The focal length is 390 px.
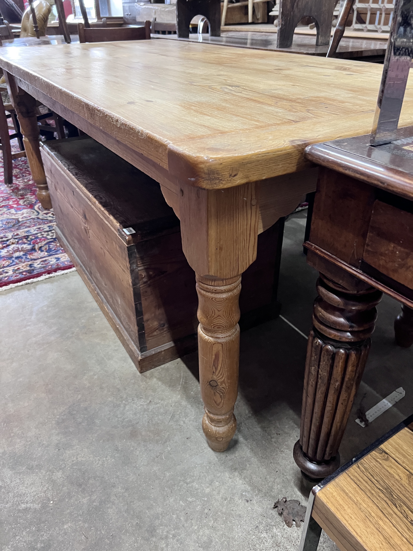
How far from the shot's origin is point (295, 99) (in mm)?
778

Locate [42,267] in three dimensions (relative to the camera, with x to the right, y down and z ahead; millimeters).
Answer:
(-745, -38, 1779)

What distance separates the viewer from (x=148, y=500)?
0.88m

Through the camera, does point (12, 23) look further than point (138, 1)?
Yes

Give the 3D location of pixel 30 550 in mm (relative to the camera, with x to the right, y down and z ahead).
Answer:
(-358, 559, 795)

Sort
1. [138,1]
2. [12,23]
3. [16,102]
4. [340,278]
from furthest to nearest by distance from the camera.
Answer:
[12,23] > [138,1] > [16,102] > [340,278]

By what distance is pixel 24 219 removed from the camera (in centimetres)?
221

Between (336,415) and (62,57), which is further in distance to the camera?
(62,57)

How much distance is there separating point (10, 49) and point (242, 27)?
7.11 ft

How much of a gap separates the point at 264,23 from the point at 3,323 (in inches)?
157

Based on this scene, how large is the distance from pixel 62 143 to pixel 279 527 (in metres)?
1.59

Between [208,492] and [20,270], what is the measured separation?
4.30ft

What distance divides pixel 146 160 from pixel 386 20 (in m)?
4.68

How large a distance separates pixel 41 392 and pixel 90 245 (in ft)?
1.67

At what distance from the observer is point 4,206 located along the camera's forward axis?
7.80ft

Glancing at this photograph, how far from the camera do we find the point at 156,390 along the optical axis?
1.16 meters

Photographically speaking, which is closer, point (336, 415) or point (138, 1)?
point (336, 415)

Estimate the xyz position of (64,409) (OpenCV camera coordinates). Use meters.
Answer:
(-0.40, 0.38, 1.10)

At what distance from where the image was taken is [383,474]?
544mm

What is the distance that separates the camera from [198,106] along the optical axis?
0.73 metres

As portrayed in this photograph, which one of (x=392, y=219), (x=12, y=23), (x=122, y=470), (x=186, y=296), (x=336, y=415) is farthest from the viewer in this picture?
(x=12, y=23)

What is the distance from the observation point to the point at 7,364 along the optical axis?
49.9 inches

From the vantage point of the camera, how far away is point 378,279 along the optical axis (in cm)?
51
